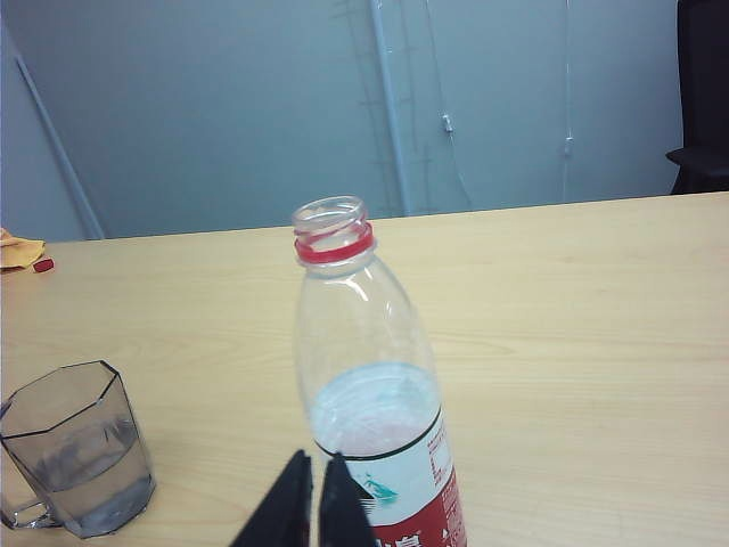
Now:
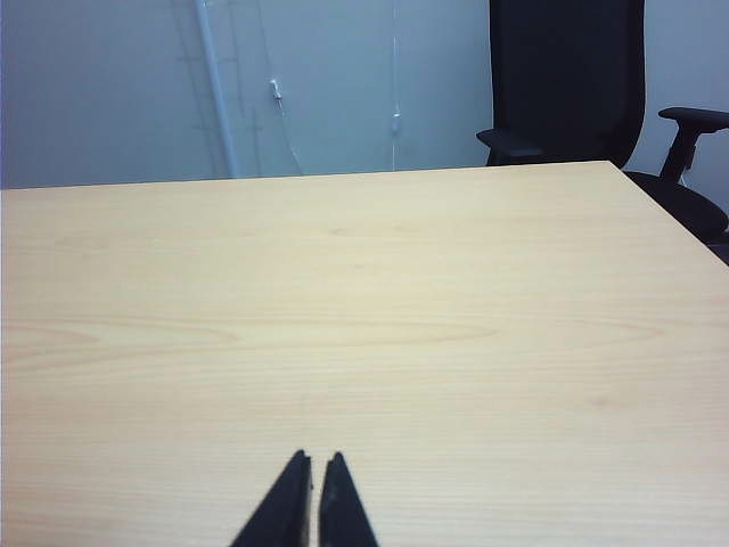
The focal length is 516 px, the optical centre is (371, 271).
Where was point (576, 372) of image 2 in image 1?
out of view
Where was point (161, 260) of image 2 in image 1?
[417, 284]
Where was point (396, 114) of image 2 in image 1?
[569, 137]
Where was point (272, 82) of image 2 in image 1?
[445, 117]
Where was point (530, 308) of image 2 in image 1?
out of view
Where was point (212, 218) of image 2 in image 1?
[446, 248]
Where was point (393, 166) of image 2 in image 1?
[564, 190]
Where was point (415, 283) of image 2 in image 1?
[666, 307]
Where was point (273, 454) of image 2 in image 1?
[580, 445]
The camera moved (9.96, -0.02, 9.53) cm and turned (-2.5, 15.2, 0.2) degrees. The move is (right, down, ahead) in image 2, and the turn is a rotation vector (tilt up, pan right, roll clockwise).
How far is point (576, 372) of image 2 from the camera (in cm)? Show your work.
Match in image 1: out of view, so can't triangulate
Estimated depth ≈ 33.5 cm
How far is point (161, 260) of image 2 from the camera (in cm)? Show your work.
Match in image 1: (417, 284)
Lens distortion: small
Without the rotation = (417, 284) rotated by (2.5, -15.2, -0.2) degrees = (279, 261)
Disparity in x = 279 - 161 = 118 px
Pixels from centre = 279 - 371 = -92 px
Depth = (focal length · move right - pixels from centre · move ahead) / disparity = (516 · 9.96 - (-92) · 9.53) / 118 = (5139.36 - (-876.76)) / 118 = 6016.12 / 118 = 51.0 cm
